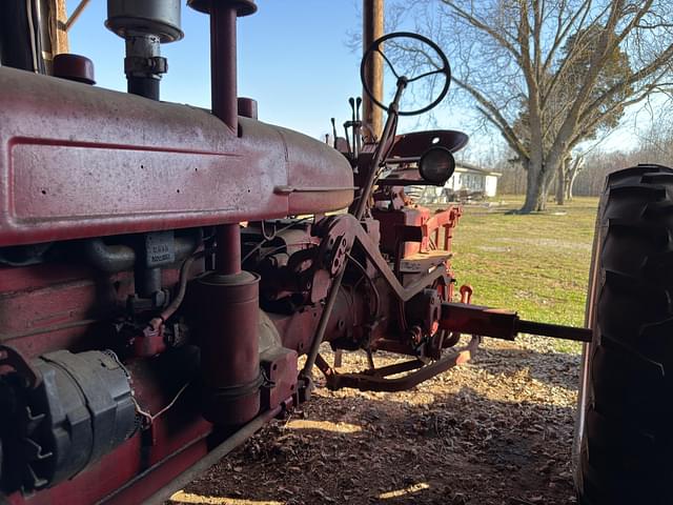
Question: Say the depth of the control lever seen at 353,125.
Answer: 4.00 metres

Question: Say the depth of the black steering wheel rim.
Answer: 3.73 metres

Question: Say the depth of pixel 400,426.
Answer: 4.23 metres

Question: Say the depth of pixel 4,319.
Answer: 2.88 metres

Question: Say the depth of pixel 615,390.
Answer: 3.36 metres

Question: Say the depth of pixel 28,310.
Answer: 2.91 metres

Question: Tell me the distance between the black steering wheel rim seen at 440,71 and the control lever seen at 353,125.
Answer: 0.51 metres

